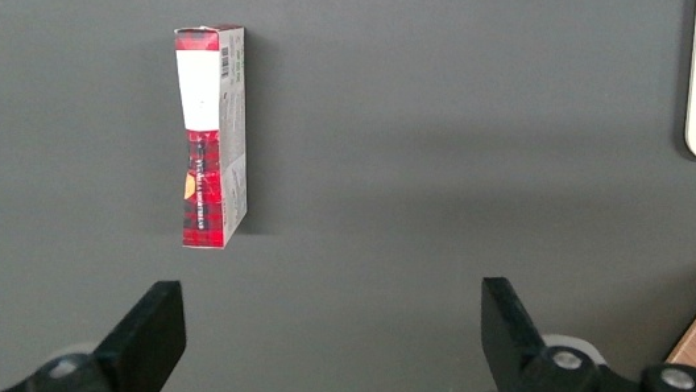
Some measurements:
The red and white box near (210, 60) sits 43.8 cm from the camera.
